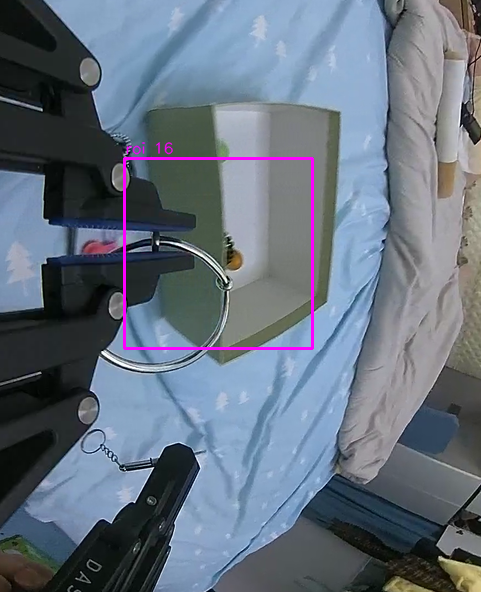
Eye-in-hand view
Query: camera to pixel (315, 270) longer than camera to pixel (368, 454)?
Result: no
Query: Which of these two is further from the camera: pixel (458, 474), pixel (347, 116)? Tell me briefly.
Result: It's pixel (458, 474).
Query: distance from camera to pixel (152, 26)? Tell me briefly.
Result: Around 244 mm.
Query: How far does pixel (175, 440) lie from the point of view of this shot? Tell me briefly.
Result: I'd say 477 mm.
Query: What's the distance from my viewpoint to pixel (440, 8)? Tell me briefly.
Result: It's 452 mm away.
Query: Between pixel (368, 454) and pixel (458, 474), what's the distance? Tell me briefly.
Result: Straight line: 1075 mm.
